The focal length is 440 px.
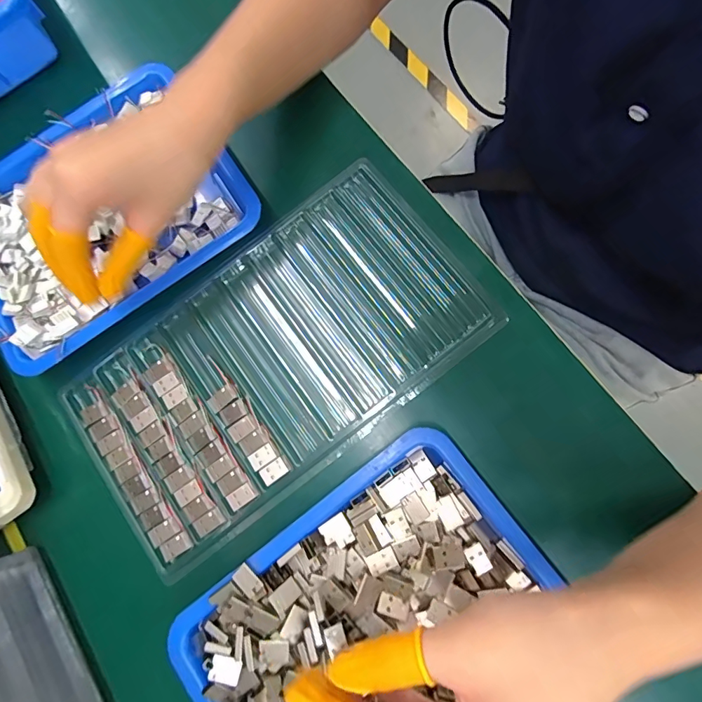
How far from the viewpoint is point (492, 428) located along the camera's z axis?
309mm

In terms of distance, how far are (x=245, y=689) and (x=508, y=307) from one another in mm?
286

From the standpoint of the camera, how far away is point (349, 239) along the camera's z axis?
13.07 inches

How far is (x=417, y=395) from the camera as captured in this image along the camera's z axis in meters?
0.31

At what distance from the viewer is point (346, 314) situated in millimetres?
328

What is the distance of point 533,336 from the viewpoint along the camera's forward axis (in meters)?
0.30

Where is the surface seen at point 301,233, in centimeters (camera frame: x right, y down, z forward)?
(-3.7, -9.0, 33.0)

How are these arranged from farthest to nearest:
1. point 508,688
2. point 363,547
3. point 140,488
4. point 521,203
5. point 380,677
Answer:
1. point 521,203
2. point 140,488
3. point 363,547
4. point 380,677
5. point 508,688

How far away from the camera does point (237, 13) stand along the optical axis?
0.28 meters

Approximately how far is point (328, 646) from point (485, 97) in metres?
1.02

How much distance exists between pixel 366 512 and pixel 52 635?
21.5cm

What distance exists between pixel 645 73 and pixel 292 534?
0.32 m

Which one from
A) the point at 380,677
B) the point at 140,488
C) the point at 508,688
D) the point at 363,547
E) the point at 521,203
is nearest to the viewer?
the point at 508,688

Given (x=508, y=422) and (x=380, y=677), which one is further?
(x=508, y=422)

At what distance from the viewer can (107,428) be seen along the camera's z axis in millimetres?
326

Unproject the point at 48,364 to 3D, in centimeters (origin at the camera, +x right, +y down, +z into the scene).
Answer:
(-21.7, 0.9, 31.9)

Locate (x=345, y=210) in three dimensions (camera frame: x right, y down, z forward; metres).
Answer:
(-0.004, -0.108, 0.330)

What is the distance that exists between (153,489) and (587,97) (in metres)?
0.38

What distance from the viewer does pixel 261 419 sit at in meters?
0.31

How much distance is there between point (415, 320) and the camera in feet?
1.04

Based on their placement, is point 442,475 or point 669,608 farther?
point 442,475

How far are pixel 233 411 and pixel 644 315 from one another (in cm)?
35.0

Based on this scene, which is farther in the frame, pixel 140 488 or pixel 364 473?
pixel 140 488
